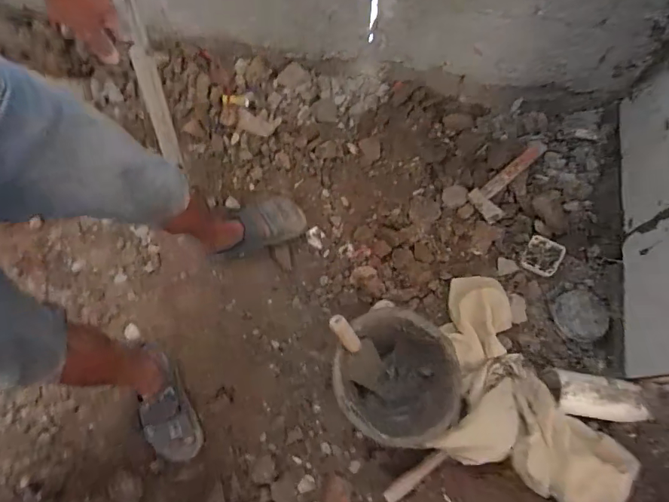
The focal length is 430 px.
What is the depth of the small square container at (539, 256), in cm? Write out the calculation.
Opposite edges: (521, 251), (558, 269)
True span ≈ 10.4 cm
Span in pixels = √((558 − 521)² + (269 − 251)²) = 41 px
Depth = focal length × true span / span in pixels = 430 × 10.4 / 41 = 109.1 cm
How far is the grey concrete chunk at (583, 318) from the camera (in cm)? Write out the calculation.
Opposite edges: (550, 313), (610, 313)
True span ≈ 14.3 cm
Span in pixels = 610 − 550 = 60 px
Depth = focal length × true span / span in pixels = 430 × 14.3 / 60 = 102.5 cm
